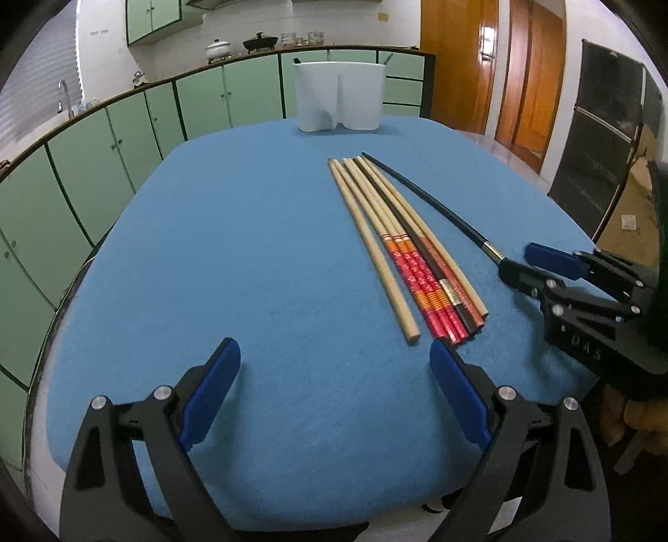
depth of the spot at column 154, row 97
121.8 centimetres.

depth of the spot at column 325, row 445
9.5 centimetres.

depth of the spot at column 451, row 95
200.5 centimetres.

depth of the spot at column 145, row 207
24.5 centimetres.

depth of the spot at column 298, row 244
18.5 centimetres.

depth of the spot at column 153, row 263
17.7 centimetres.

